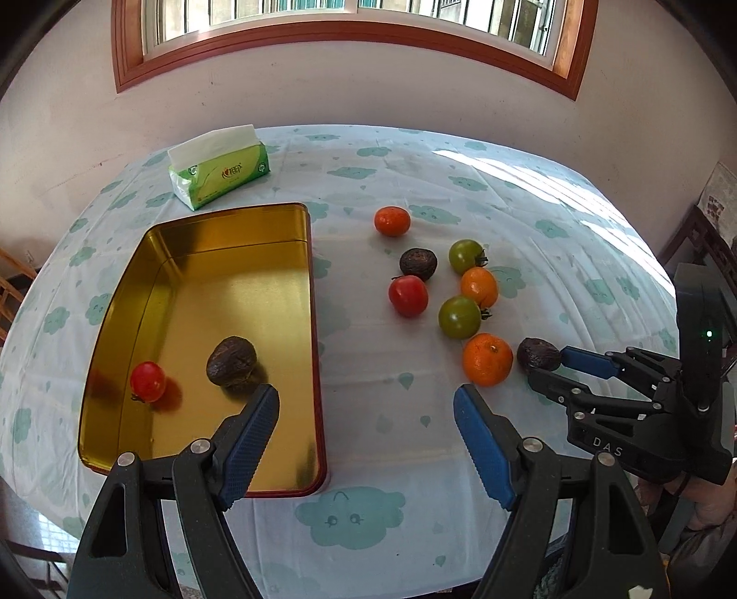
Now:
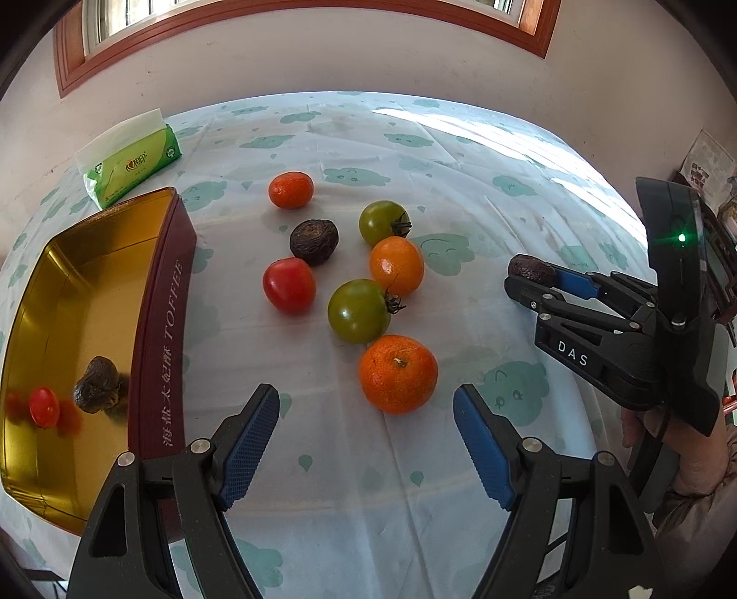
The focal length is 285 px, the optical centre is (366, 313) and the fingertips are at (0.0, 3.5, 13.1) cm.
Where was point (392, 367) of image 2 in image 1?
[489, 351]
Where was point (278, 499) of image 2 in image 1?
[405, 449]
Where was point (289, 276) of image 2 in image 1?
[412, 289]
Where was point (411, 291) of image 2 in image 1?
[489, 306]
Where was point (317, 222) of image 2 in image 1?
[422, 251]
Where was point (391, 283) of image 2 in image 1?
[482, 299]
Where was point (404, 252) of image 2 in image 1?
[486, 279]
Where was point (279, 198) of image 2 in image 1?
[386, 227]
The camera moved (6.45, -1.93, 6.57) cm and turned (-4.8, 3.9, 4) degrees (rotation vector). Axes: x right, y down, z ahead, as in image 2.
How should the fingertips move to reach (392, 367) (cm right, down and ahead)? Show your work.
In image 1: (489, 351)
Lens distortion: too large to triangulate
Estimated depth ≈ 13.1 cm
Right of the camera = (x - centre x) · depth / focal length = (392 - 366) · 13.1 / 285 = 1.2 cm
Down from the camera = (y - centre y) · depth / focal length = (367 - 313) · 13.1 / 285 = 2.5 cm
From the fingertips = (right, down, depth) - fingertips = (1.2, 2.5, 13.1) - (0.0, 3.5, 13.1) = (1.2, -1.0, 0.0) cm
Between the fingers? yes
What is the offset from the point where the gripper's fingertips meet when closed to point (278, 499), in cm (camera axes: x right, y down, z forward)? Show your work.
In image 1: (405, 449)
Lens distortion: too large to triangulate
Estimated depth ≈ 11.8 cm
Right of the camera ≈ -4.5 cm
Down from the camera ≈ 9.5 cm
From the fingertips = (right, down, depth) - fingertips = (-4.5, 9.5, 11.8) - (0.0, 3.5, 13.1) = (-4.5, 6.0, -1.3) cm
Between the fingers? no
